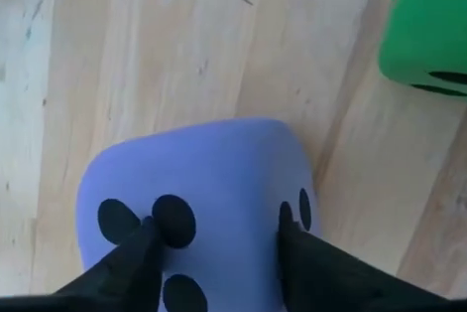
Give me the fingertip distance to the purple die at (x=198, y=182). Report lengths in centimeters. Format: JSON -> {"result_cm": 2.6}
